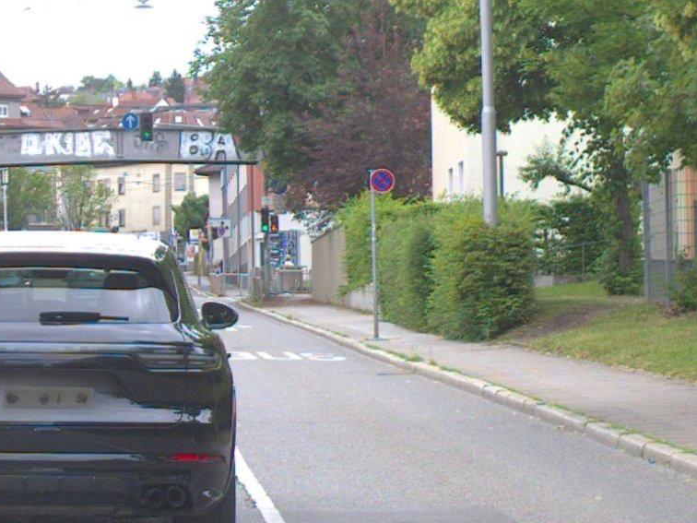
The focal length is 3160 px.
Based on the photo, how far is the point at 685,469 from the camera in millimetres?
23174

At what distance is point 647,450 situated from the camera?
2529 cm

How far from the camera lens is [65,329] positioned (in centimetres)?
1512

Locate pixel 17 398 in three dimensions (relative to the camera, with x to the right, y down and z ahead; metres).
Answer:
(-1.58, 0.65, 15.05)

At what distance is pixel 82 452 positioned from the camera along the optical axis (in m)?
15.0

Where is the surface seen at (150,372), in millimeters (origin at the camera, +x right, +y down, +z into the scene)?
(-952, 530, 15167)

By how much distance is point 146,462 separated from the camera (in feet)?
49.5

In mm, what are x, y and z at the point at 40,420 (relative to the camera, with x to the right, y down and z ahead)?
(-1468, 751, 14998)

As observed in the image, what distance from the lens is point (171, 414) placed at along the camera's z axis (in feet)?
49.7

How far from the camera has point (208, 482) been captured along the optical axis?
50.1 ft

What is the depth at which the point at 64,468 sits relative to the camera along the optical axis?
49.3 ft

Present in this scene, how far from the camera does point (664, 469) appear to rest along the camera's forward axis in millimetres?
23135
